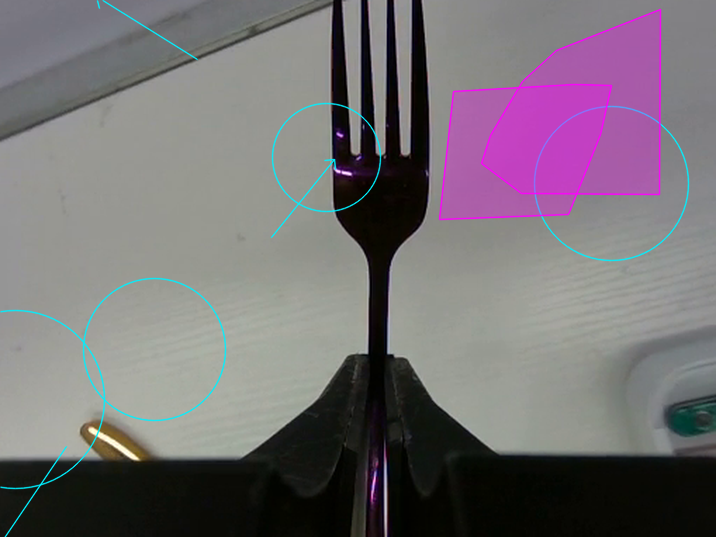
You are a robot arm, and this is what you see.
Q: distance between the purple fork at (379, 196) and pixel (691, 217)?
15.3 centimetres

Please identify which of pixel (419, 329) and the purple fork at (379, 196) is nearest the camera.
The purple fork at (379, 196)

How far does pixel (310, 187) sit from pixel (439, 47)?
8.5 centimetres

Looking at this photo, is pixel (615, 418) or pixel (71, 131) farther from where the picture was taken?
Pixel (71, 131)

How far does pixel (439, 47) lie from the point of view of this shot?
24.8 centimetres

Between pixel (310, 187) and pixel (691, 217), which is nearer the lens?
Pixel (691, 217)

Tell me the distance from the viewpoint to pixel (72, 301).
29.0 centimetres

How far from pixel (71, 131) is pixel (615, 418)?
29.8 centimetres

